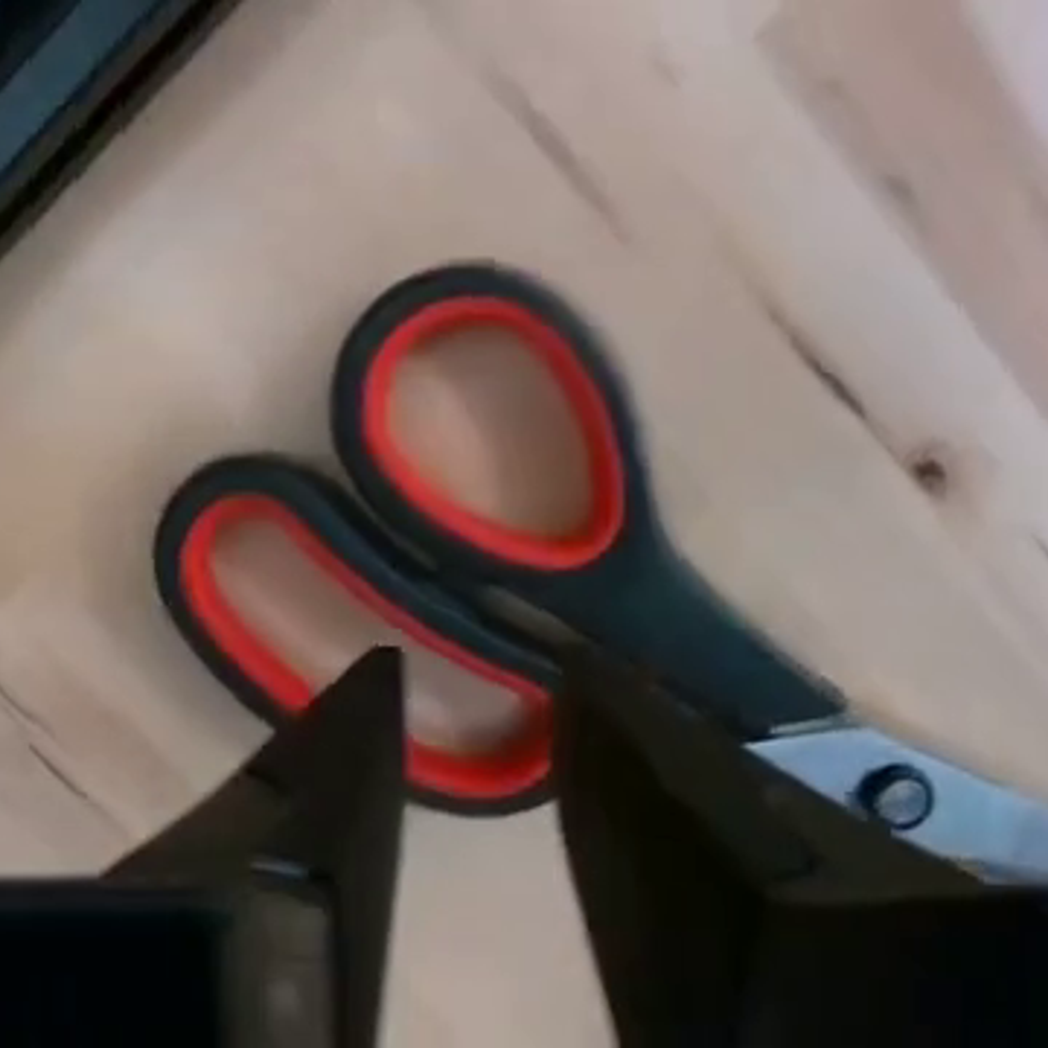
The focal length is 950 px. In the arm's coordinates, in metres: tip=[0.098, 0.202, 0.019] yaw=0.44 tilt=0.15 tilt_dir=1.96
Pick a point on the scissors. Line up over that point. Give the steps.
Scissors: at (577, 583)
Going straight down, the gripper lands at: (477, 626)
Error right in the picture ~ 0.014 m
Error up in the picture ~ 0.007 m
Picture right, in the arm's axes = (cos(yaw), sin(yaw)) = (cos(0.44), sin(0.44)) = (0.905, 0.426)
Picture up, in the arm's axes = (-sin(yaw), cos(yaw)) = (-0.426, 0.905)
Move = error right * picture right + error up * picture up = 0.014 * (0.905, 0.426) + 0.007 * (-0.426, 0.905) = (0.010, 0.012) m
Goal = tip + move = (0.098, 0.202) + (0.010, 0.012) = (0.108, 0.214) m
Length of the move = sqrt(0.010**2 + 0.012**2) = 0.016 m
Lined up before moving (within 0.02 m)? 0.016 < 0.02, so yes
